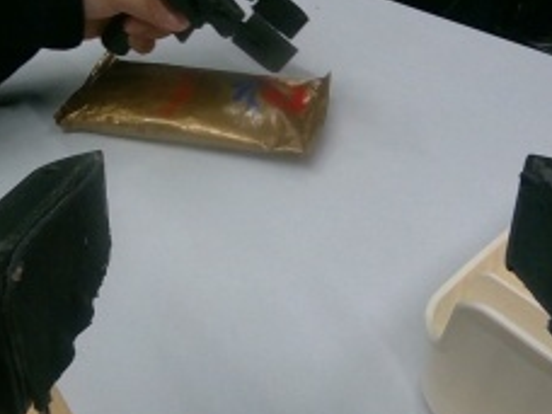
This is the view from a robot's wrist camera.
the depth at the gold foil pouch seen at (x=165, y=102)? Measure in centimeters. 39.0 centimeters
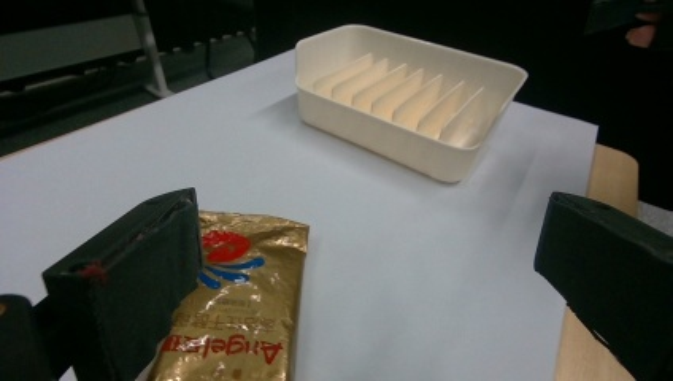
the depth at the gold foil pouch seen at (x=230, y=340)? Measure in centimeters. 19.6 centimeters
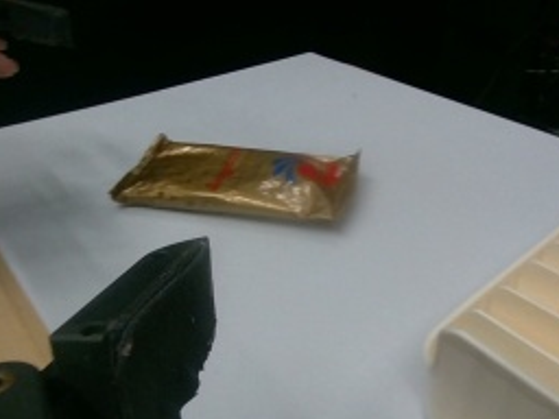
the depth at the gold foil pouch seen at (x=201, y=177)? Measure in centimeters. 39.3 centimeters
